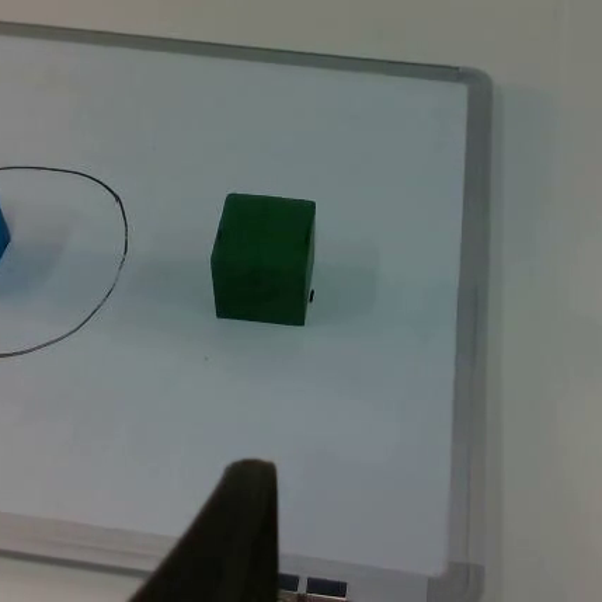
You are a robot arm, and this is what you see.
Q: More than 9 centimeters wide: is that true of the green cube at (261,261)? (yes/no)
A: No
Q: What's the z-distance of the green cube at (261,261) from the camera?
A: Approx. 43.0 centimeters
